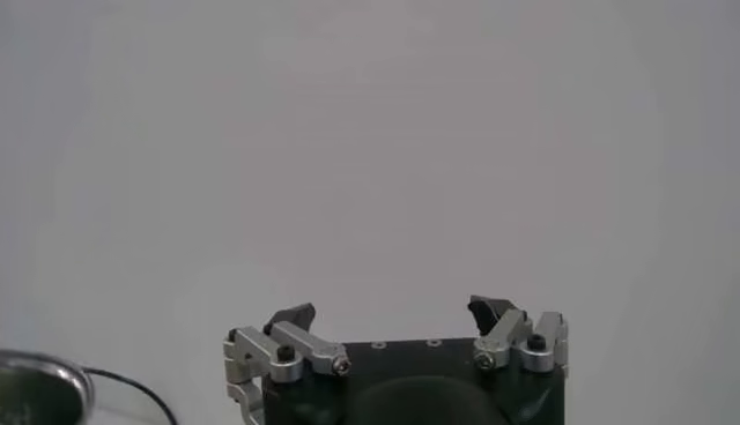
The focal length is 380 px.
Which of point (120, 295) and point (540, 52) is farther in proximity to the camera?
point (120, 295)

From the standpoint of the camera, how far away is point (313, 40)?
48.5 centimetres

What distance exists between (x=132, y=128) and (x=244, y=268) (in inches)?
10.81

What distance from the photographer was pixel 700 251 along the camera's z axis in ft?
1.277

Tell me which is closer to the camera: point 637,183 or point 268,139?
point 637,183

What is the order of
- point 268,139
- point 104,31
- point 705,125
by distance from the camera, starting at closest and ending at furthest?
point 705,125
point 268,139
point 104,31

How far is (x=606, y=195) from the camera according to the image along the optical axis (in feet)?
1.338

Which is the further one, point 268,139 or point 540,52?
point 268,139

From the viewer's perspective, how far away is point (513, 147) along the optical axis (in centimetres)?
42.9

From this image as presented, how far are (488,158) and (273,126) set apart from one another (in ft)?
0.908

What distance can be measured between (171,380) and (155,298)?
126mm

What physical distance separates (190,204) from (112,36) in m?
0.291

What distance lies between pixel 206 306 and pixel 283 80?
334 mm

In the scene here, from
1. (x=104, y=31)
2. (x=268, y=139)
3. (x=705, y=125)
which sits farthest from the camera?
(x=104, y=31)

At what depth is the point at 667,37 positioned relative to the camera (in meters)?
0.386

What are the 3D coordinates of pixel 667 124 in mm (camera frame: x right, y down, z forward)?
(305, -99, 390)

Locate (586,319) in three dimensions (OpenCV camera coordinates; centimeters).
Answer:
(23.7, 11.1, 42.1)

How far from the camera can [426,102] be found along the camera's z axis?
1.480 feet

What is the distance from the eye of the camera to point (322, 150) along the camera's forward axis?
0.486m

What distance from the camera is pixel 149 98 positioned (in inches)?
21.79

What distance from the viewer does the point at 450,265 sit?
0.454m

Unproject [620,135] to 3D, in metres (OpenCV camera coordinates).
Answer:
(0.262, -0.090, 0.401)

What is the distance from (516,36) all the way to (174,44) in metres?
0.464
